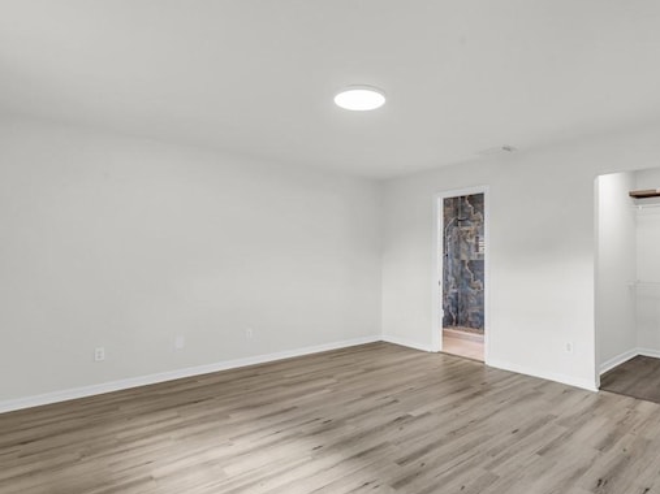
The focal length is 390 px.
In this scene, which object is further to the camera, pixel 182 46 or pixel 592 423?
pixel 592 423

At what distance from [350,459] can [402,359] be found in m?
2.60

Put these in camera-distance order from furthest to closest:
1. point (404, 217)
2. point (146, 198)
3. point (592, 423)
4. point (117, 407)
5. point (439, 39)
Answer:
point (404, 217) → point (146, 198) → point (117, 407) → point (592, 423) → point (439, 39)

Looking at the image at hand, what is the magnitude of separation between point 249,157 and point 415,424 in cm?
353

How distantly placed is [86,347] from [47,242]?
3.34ft

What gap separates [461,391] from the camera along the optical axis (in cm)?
367

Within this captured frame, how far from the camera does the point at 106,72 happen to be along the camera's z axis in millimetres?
2732

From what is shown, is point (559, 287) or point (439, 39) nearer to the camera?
point (439, 39)

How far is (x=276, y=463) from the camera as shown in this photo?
248cm

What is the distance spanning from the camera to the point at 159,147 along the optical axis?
4311mm

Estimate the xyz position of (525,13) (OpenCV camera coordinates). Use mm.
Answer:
(977, -1163, 1896)

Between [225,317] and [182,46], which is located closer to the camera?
[182,46]

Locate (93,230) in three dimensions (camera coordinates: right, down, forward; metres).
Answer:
(-2.21, -0.15, 3.93)

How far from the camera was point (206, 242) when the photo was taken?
4576 millimetres

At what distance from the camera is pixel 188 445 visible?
2.79 m

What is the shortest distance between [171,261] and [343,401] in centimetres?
233

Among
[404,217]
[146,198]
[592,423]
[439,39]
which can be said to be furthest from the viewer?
[404,217]

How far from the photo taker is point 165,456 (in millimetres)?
2638

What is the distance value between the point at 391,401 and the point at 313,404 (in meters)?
0.70

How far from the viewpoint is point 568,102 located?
2915 mm

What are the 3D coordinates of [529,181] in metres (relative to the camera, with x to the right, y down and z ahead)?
(2.25, -0.74, 4.24)

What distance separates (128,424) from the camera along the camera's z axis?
3.17 meters

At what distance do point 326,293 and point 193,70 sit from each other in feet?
11.5
